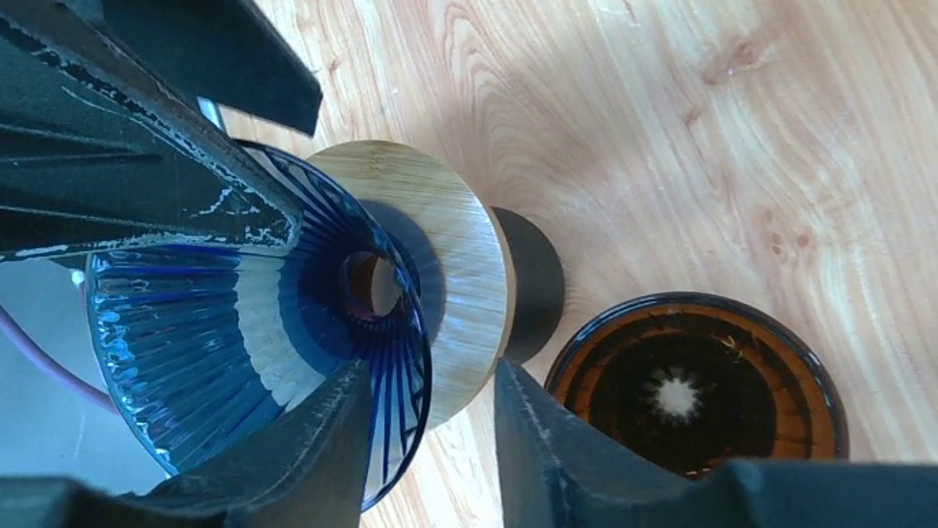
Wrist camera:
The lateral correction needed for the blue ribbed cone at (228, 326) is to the left.
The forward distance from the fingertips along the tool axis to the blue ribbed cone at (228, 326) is 3.6 cm.
